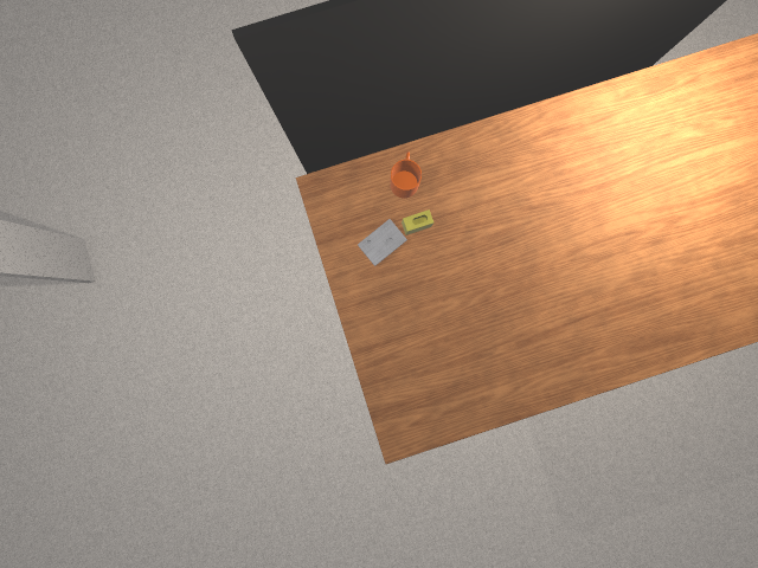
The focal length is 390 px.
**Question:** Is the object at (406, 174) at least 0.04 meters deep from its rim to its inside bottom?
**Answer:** Yes

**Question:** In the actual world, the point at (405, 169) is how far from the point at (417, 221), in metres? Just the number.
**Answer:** 0.16

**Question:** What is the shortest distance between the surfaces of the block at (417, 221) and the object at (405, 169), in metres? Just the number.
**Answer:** 0.06

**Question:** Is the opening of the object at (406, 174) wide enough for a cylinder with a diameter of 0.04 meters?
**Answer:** Yes

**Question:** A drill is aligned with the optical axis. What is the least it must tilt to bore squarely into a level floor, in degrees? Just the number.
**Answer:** 3

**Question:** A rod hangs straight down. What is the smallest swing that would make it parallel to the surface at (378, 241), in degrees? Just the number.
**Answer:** 89

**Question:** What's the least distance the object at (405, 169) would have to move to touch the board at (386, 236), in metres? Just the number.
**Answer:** 0.07

